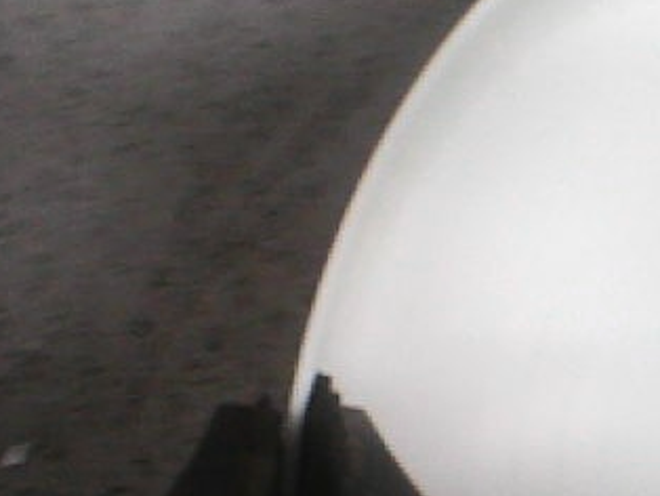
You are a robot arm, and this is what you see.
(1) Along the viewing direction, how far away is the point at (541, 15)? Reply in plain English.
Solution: The depth at the point at (541, 15) is 14.6 cm.
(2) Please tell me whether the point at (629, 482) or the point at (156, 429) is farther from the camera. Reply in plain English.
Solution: Of the point at (629, 482) and the point at (156, 429), the camera is farther from the point at (156, 429).
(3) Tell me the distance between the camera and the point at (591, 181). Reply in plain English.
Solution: In camera coordinates, the point at (591, 181) has a depth of 15.2 cm.
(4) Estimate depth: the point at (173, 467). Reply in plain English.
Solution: The distance from the camera to the point at (173, 467) is 20.8 cm.
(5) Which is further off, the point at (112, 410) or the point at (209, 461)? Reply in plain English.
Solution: Between the point at (112, 410) and the point at (209, 461), the one lying at greater depth is the point at (112, 410).
